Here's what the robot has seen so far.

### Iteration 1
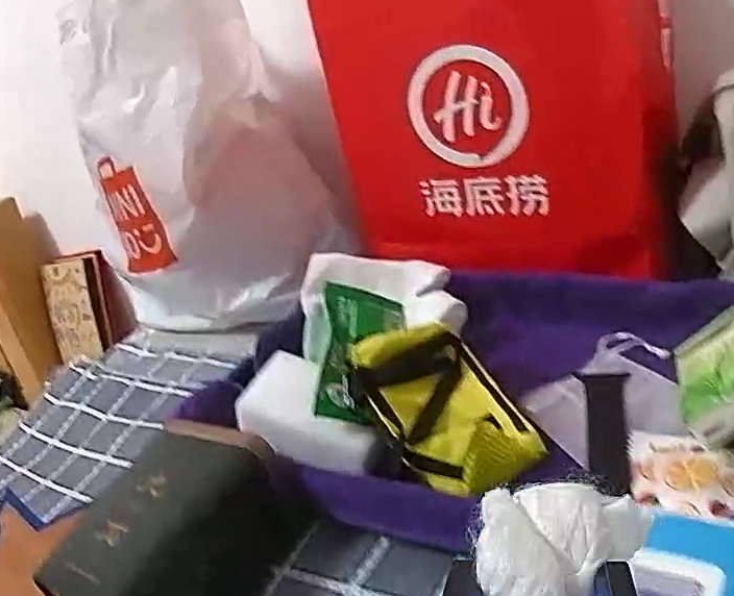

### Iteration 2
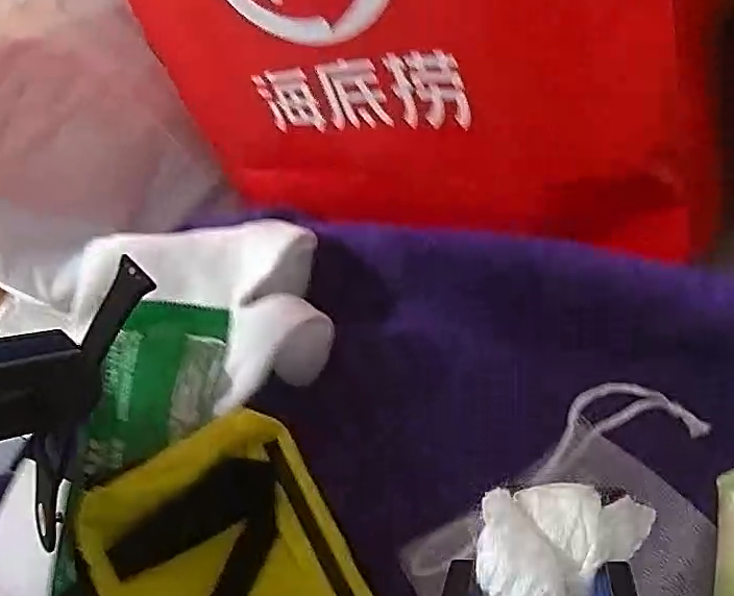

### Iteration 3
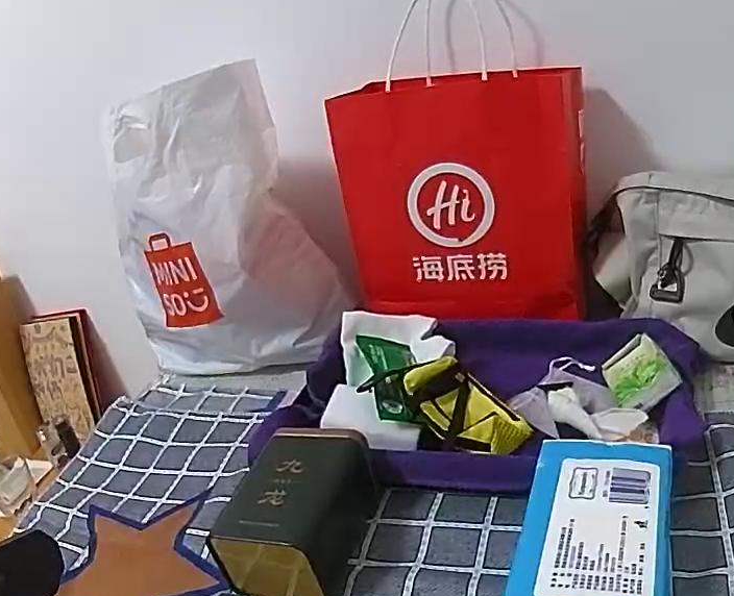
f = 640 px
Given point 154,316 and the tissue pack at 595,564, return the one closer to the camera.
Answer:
The tissue pack at 595,564
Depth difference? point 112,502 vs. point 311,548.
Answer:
16.9 cm
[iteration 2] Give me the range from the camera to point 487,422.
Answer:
20.6 cm
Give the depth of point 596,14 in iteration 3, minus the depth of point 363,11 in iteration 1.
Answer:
17.6 cm
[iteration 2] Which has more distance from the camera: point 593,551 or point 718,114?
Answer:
Point 718,114
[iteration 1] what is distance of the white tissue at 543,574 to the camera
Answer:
10.0 cm
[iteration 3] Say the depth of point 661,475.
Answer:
35.7 cm
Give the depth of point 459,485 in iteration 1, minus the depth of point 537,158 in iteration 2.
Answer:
9.6 cm
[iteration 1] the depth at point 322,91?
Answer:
60.5 cm
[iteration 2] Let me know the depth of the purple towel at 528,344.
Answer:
21.7 cm
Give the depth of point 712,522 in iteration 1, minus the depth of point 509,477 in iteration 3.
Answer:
-25.8 cm
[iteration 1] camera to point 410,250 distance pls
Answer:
50.0 cm
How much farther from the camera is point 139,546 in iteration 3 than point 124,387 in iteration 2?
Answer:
27.1 cm
